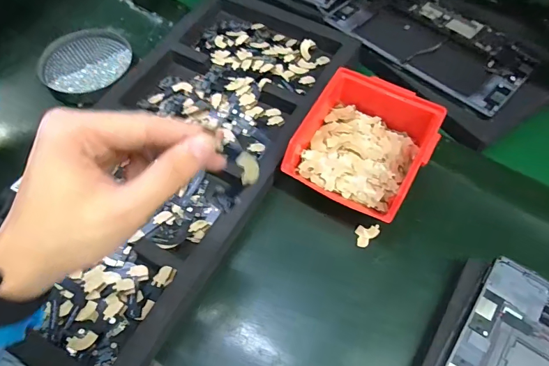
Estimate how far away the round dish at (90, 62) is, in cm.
51.9
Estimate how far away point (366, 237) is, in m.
0.407
